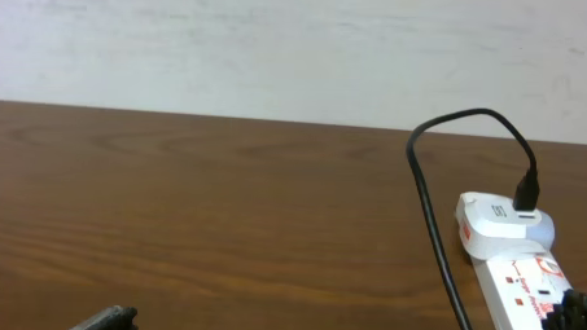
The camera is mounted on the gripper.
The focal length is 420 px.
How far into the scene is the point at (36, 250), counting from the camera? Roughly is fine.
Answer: 37 cm.
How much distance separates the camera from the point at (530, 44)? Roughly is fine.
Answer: 54 cm.
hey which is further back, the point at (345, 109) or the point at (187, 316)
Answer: The point at (345, 109).
